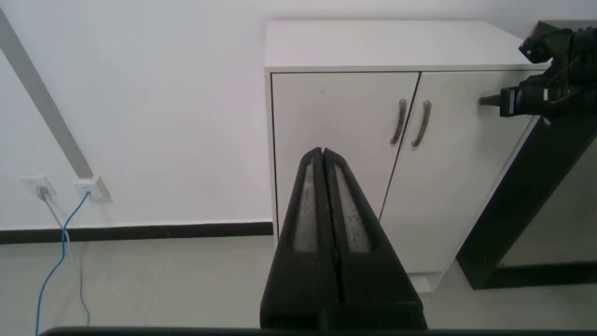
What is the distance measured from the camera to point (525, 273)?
1.119m

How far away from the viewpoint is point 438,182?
76.4 centimetres

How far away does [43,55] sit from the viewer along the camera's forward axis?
0.804 m

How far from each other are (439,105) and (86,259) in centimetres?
137.2

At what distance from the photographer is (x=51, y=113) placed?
0.893m

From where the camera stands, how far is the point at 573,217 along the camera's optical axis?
904 mm

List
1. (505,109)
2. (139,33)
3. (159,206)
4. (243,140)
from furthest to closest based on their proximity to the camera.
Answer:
(159,206) > (243,140) > (139,33) > (505,109)

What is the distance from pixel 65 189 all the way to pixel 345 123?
106.6 centimetres

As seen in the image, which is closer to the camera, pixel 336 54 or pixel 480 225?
pixel 336 54

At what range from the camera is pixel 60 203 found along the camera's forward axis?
1152mm

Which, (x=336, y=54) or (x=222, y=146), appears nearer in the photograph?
(x=336, y=54)

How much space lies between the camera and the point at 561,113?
1.587 ft

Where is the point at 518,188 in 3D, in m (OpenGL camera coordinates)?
(0.664, -0.047, -0.917)

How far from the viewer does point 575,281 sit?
1.185 meters

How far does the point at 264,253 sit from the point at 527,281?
3.322ft

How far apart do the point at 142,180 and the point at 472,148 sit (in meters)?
1.041

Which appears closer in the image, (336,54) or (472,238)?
(336,54)

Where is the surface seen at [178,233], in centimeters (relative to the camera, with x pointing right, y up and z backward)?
(-49.5, -25.6, -128.1)

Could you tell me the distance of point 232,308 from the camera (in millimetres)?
1104

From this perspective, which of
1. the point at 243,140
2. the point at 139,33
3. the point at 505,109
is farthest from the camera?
the point at 243,140

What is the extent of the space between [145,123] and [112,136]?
0.413 feet

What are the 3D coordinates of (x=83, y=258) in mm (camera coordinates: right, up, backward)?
(-858, -343, -1228)

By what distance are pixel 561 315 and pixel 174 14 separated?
1.596m
